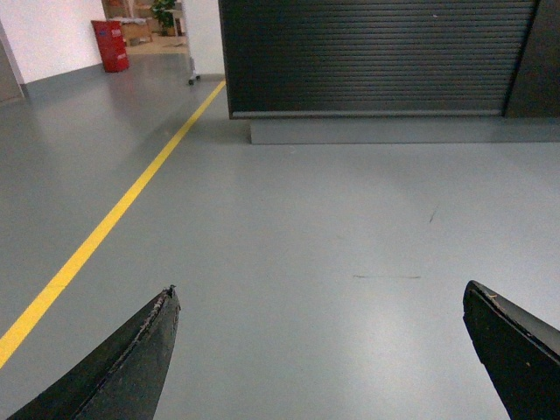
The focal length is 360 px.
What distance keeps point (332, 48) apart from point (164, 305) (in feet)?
5.356

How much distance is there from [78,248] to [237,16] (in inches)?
43.53

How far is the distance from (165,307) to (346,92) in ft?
5.444

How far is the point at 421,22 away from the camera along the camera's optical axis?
147.7cm

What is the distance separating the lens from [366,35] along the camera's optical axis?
1.498 metres

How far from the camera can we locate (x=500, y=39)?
1516mm

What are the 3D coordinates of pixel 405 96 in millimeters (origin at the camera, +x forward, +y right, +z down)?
(1625, 540, -557)

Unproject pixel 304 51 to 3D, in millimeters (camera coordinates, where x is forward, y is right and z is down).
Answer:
(1525, 66, -722)

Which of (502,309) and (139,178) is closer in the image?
(502,309)

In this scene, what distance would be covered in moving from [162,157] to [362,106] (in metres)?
0.990

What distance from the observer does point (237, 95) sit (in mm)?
1625

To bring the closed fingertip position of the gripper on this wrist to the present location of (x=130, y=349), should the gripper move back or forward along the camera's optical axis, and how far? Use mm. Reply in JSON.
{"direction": "back", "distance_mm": 25}

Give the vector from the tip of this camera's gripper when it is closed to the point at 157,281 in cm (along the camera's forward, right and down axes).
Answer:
(86.5, -36.9, 15.5)

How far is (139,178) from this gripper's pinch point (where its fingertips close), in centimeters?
156.1

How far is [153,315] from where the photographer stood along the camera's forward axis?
0.279 ft

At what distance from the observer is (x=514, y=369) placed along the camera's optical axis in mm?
80

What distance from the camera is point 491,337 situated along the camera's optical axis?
8.7 cm

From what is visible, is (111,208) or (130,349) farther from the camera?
(111,208)

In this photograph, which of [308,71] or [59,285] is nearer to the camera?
[59,285]

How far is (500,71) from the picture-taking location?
5.184 feet

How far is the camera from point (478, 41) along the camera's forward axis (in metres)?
1.517

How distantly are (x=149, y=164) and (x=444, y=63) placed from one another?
4.651 feet

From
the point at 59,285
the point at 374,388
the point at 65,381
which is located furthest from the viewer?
the point at 59,285

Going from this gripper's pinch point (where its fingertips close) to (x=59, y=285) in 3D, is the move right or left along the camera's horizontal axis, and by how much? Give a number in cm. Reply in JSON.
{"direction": "left", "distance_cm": 63.4}

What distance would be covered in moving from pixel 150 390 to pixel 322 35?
1.641m

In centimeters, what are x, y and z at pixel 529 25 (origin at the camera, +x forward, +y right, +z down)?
(149.2, 102.5, -81.5)

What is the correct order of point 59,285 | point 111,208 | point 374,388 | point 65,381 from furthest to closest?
point 111,208
point 59,285
point 374,388
point 65,381
